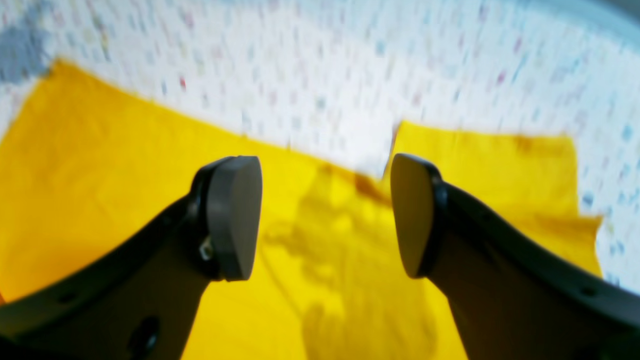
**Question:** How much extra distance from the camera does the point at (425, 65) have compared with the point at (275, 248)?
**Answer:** The camera's distance to the point at (425, 65) is greater than its distance to the point at (275, 248) by 73 mm.

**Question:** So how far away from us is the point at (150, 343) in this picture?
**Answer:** From where the picture was taken, the point at (150, 343) is about 65 mm away.

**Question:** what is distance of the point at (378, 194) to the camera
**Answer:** The distance from the camera to the point at (378, 194) is 314 mm.

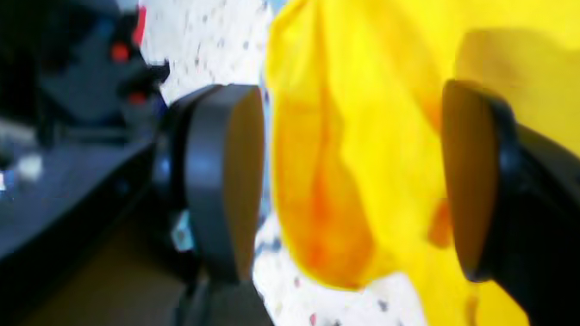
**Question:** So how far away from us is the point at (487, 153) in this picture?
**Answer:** From where the picture was taken, the point at (487, 153) is about 85 mm away.

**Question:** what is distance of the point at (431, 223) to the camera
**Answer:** The distance from the camera to the point at (431, 223) is 200 mm.

